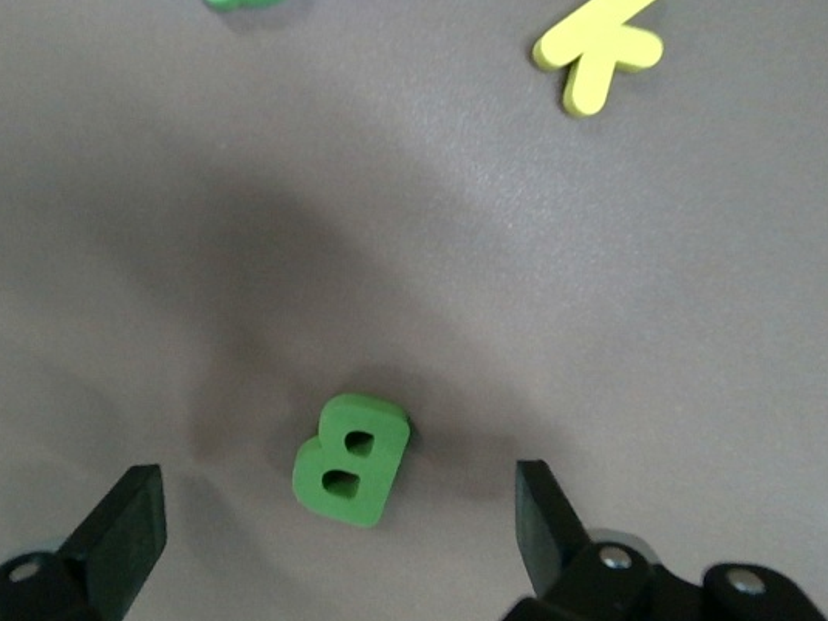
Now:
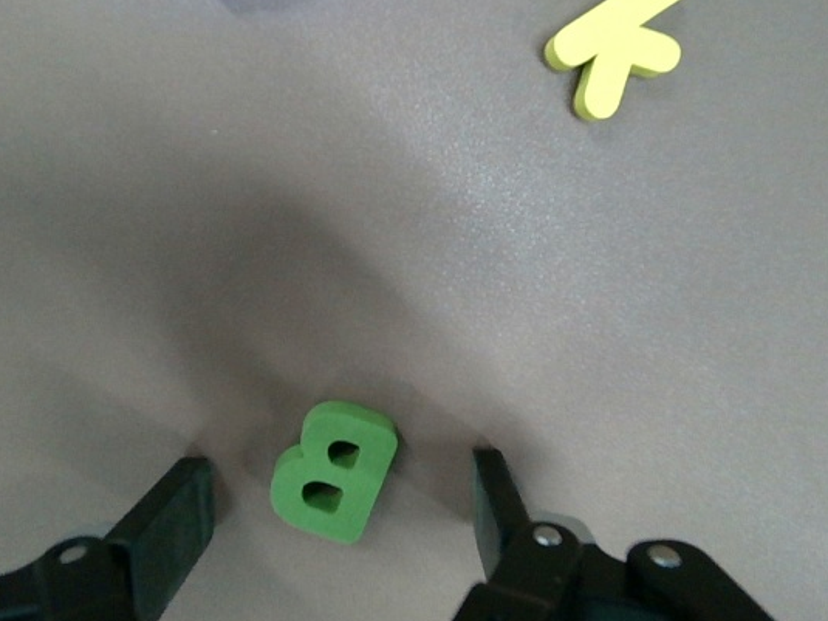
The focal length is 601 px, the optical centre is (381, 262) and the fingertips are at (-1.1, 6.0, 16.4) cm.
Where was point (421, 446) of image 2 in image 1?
[433, 433]
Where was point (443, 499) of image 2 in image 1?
[456, 482]
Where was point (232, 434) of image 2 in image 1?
[251, 426]
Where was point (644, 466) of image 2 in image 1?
[648, 444]
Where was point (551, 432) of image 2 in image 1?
[556, 414]
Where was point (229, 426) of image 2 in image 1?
[247, 419]
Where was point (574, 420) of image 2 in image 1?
[578, 402]
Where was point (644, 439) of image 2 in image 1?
[646, 417]
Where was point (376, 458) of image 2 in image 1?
[391, 446]
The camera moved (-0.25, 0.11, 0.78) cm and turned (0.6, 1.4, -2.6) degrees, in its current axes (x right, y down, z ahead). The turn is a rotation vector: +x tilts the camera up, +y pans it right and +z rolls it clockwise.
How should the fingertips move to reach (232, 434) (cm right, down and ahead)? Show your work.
In image 1: (251, 426)
Lens distortion: small
With the camera's turn undone = (251, 426) rotated by (-0.6, -1.4, 2.6) degrees = (228, 427)
Shift in y = 427 − 434 = -7 px, too small to triangulate
Depth ≈ 14.4 cm
Right of the camera = (x − centre x) × depth ÷ focal length = (232 − 381) × 14.4 ÷ 601 = -3.6 cm
Down from the camera = (y − centre y) × depth ÷ focal length = (434 − 262) × 14.4 ÷ 601 = 4.1 cm
From the fingertips = (right, down, depth) − fingertips = (-3.6, 4.1, 14.4) − (-1.1, 6.0, 16.4) = (-2.5, -1.9, -2.0) cm
Would the fingertips close on that exact spot? no
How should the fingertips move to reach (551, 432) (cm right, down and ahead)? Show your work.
In image 1: (556, 414)
Lens distortion: small
With the camera's turn undone = (556, 414) rotated by (-0.6, -1.4, 2.6) degrees = (533, 427)
Shift in x = 533 − 551 = -18 px
Pixels from centre = 533 − 381 = 152 px
Depth = (focal length × move right − pixels from centre × move ahead) ÷ shift = (601 × (-0.25) − 152 × 0.78) ÷ (-18) = (-150.25 − 118.56) ÷ (-18) = -268.81 ÷ (-18) = 14.9 cm
Right of the camera = (x − centre x) × depth ÷ focal length = (551 − 381) × 14.9 ÷ 601 = 4.2 cm
Down from the camera = (y − centre y) × depth ÷ focal length = (432 − 262) × 14.9 ÷ 601 = 4.2 cm
From the fingertips = (right, down, depth) − fingertips = (4.2, 4.2, 14.9) − (-1.1, 6.0, 16.4) = (5.3, -1.8, -1.5) cm
Would the fingertips close on that exact spot? no
